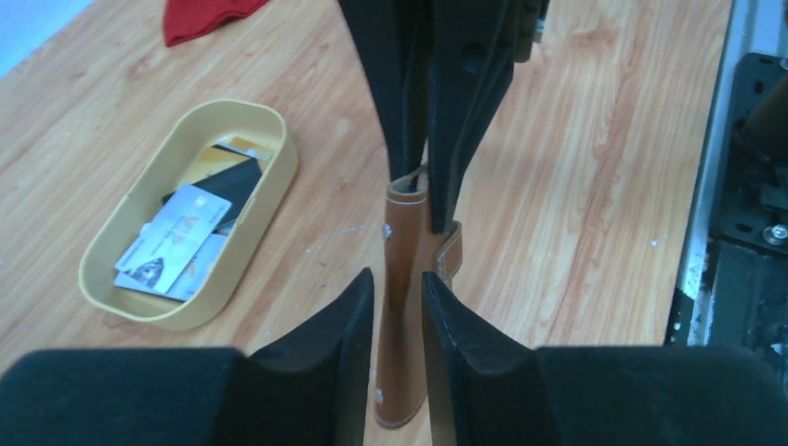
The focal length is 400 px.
<question>To group a napkin with the card holder located at (225, 118), which side of the photo, right or left, should it be placed on?</question>
<answer>left</answer>
<question>Which side of the image, right or left, is nearer to the card holder located at (225, 118)?</question>
<answer>left</answer>
